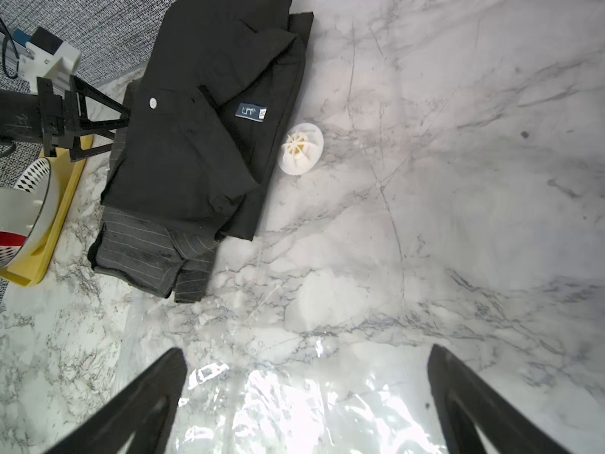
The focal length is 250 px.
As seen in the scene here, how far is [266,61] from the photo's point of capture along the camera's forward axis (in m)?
0.275

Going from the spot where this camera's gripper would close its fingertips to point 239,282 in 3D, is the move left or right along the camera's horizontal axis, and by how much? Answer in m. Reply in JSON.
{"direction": "left", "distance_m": 0.069}

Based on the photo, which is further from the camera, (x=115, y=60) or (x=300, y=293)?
(x=115, y=60)

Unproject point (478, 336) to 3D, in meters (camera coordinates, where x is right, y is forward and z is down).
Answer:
(0.116, 0.166, 0.067)

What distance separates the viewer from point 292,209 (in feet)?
0.858

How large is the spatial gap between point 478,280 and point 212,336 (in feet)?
0.803

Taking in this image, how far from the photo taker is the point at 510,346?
0.516 feet

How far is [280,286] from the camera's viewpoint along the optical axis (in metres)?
0.245

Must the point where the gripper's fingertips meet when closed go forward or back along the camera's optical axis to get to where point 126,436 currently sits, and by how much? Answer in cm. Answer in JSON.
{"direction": "back", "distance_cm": 2.7}

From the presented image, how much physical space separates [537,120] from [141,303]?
44.1cm

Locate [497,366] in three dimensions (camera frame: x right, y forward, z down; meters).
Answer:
(0.122, 0.158, 0.081)

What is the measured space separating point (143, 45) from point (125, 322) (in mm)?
516

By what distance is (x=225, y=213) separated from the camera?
0.265m

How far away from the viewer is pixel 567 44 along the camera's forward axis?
18.2cm

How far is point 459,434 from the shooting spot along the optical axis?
3.18 inches

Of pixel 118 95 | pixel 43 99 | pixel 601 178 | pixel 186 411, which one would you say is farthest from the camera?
pixel 118 95

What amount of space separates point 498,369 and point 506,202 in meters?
0.103

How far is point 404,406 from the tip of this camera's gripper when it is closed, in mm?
124

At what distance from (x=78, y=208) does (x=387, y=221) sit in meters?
0.571

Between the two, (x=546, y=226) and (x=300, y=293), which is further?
(x=300, y=293)

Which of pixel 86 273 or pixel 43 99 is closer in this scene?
pixel 43 99

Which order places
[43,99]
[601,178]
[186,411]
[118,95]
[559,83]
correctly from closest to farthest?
[601,178] < [559,83] < [186,411] < [43,99] < [118,95]

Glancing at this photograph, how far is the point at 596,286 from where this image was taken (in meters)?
0.146

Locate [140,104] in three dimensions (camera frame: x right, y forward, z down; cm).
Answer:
(-20.1, 31.5, -14.1)

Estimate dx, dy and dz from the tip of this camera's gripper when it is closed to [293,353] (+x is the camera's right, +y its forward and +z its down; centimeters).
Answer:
(-1.0, 12.6, 5.3)

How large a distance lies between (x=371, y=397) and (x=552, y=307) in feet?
0.420

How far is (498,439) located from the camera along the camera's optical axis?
64 mm
